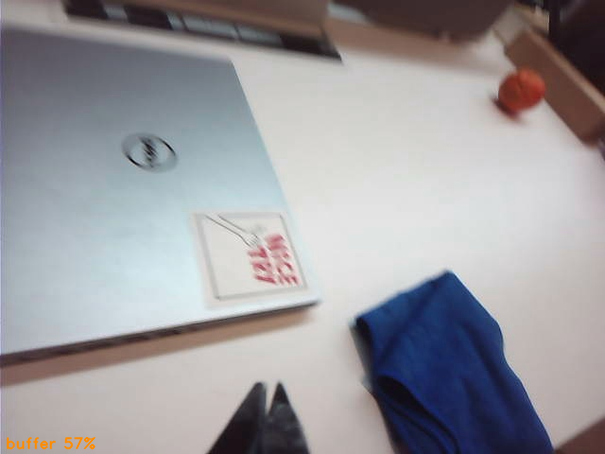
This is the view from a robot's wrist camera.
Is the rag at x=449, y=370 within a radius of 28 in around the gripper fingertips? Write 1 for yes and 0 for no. 1
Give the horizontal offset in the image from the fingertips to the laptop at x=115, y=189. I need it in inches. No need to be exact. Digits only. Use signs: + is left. 6
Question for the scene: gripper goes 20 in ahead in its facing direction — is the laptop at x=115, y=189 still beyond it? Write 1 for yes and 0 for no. 0
